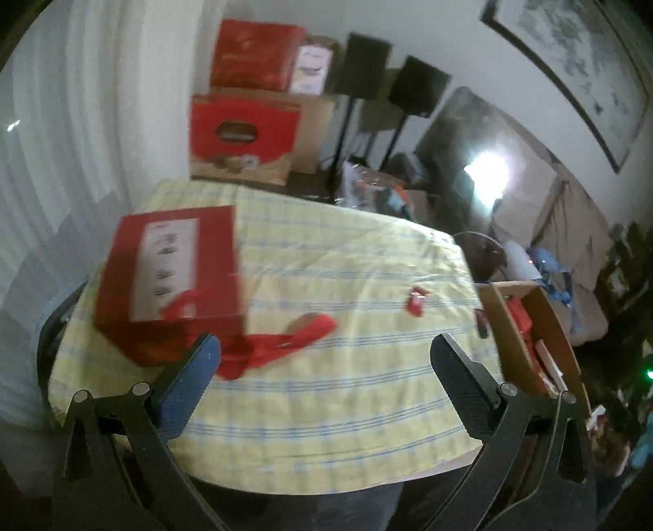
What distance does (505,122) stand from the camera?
728 millimetres

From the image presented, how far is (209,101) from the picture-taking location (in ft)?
1.663

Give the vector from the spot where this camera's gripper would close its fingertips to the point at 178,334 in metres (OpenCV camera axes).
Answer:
(-0.103, 0.017, 0.022)

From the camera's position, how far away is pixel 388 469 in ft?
0.589

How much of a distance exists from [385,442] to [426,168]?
1.062 metres

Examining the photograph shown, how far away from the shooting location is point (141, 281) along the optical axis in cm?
14.9

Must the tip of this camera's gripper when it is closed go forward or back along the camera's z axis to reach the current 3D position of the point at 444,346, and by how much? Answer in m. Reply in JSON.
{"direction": "back", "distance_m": 0.040}

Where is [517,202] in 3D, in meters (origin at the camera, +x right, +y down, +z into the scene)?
(0.838, -0.258, 0.831)

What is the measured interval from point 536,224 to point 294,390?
141.0cm

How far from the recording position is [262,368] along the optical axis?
0.226 metres

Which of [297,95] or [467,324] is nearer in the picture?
[467,324]

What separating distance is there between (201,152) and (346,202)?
438 mm

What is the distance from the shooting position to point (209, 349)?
0.092 m

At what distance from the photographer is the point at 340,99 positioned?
2.893ft

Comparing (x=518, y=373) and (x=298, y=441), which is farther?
(x=518, y=373)

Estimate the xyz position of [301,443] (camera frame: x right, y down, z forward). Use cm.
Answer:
(-2.1, 16.5, 18.5)

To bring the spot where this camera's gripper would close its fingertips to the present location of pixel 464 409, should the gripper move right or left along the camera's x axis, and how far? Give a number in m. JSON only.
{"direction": "right", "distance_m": 0.050}

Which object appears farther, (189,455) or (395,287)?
(395,287)

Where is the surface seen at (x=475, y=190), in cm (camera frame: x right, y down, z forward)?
(43.8, -20.8, 61.2)

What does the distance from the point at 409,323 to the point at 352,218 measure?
196mm

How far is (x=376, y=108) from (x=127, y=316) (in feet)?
3.782

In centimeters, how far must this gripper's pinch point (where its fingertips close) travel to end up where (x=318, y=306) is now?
16.0

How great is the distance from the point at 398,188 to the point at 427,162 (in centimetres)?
34.1

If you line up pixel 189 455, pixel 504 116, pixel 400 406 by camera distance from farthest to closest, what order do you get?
pixel 504 116 → pixel 400 406 → pixel 189 455

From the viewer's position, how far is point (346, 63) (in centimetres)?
58.9

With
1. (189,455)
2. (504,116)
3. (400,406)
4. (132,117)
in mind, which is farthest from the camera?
(504,116)

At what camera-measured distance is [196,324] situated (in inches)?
5.90
